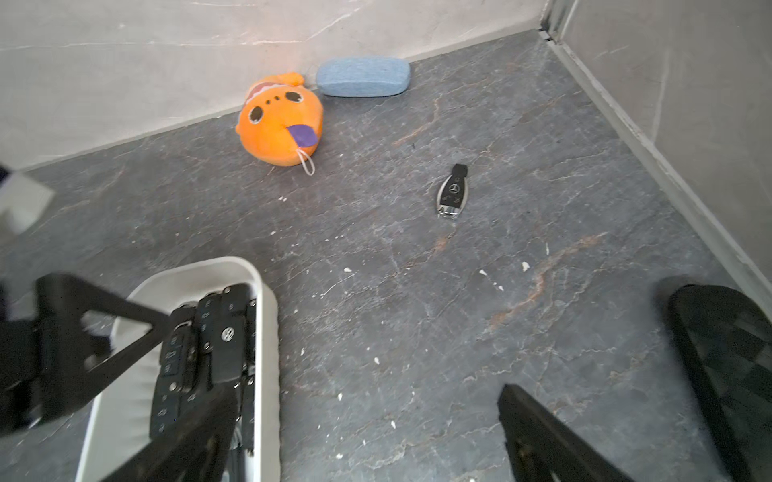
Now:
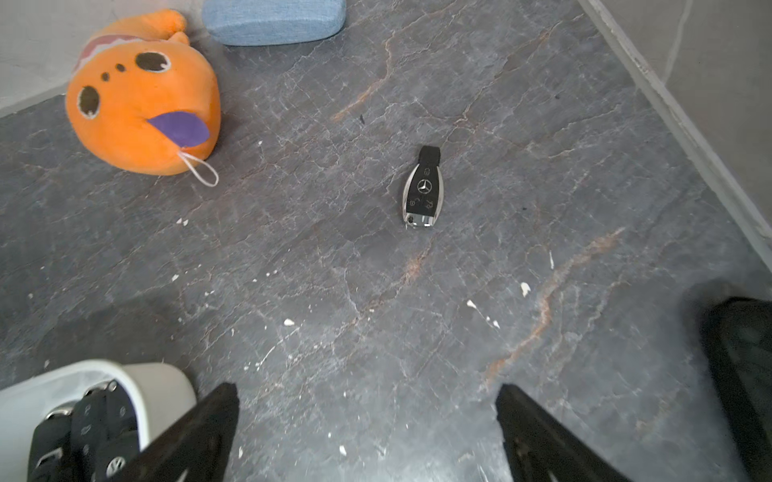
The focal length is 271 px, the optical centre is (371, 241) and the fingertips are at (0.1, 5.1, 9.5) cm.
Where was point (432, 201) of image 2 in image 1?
[458, 198]
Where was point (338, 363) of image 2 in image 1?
[380, 300]
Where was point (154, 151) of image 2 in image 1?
[283, 147]
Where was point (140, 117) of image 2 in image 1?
[282, 125]
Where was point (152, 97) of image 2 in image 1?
[291, 114]
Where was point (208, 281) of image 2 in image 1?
[295, 237]
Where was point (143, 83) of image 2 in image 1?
[287, 107]
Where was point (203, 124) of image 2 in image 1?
[314, 134]
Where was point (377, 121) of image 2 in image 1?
[424, 147]
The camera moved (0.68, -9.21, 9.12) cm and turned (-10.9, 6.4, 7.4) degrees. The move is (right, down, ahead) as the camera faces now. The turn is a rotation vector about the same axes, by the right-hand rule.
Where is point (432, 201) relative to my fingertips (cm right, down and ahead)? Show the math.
Same point in image 1: (458, 198)
Lens distortion: small
With the camera's turn undone = (458, 198) rotated by (10.9, -6.4, -7.4) degrees = (420, 136)
Disparity in y = 136 − 201 = -65 px
Pixels from centre = 136 − 241 = -105 px
Depth = (focal length × move down − pixels from centre × move ahead) ÷ disparity = (271 × (-9.21) − (-105) × 9.12) ÷ (-65) = (-2495.91 − (-957.6)) ÷ (-65) = -1538.31 ÷ (-65) = 23.7 cm
Right of the camera ≈ 5.3 cm
Down from the camera ≈ -3.3 cm
From the fingertips = (right, down, depth) − fingertips = (5.3, -3.3, 23.7) − (0.1, 5.1, 9.5) = (5.2, -8.4, 14.2) cm
Is that point where the fingertips would close? no
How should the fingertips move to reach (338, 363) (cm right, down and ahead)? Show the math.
Same point in image 1: (380, 300)
Lens distortion: small
With the camera's turn undone = (380, 300) rotated by (10.9, -6.4, -7.4) degrees = (354, 248)
Disparity in y = 248 − 363 = -115 px
Pixels from centre = 248 − 241 = 7 px
Depth = (focal length × move down − pixels from centre × move ahead) ÷ disparity = (271 × (-9.21) − 7 × 9.12) ÷ (-115) = (-2495.91 − 63.84) ÷ (-115) = -2559.75 ÷ (-115) = 22.3 cm
Right of the camera ≈ -2.7 cm
Down from the camera ≈ 9.4 cm
From the fingertips = (right, down, depth) − fingertips = (-2.7, 9.4, 22.3) − (0.1, 5.1, 9.5) = (-2.8, 4.3, 12.8) cm
Is that point where the fingertips would close? no
